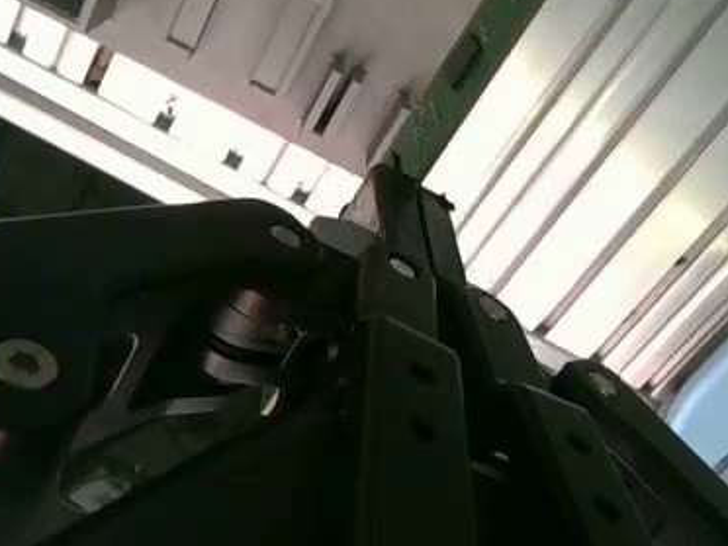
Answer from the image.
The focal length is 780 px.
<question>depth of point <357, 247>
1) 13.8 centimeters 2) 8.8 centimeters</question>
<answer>1) 13.8 centimeters</answer>
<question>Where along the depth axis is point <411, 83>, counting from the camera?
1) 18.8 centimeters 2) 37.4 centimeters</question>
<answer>2) 37.4 centimeters</answer>
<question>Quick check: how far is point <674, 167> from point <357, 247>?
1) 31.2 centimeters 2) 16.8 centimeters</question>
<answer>1) 31.2 centimeters</answer>
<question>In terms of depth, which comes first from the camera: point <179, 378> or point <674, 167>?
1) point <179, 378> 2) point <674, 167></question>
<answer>1) point <179, 378></answer>
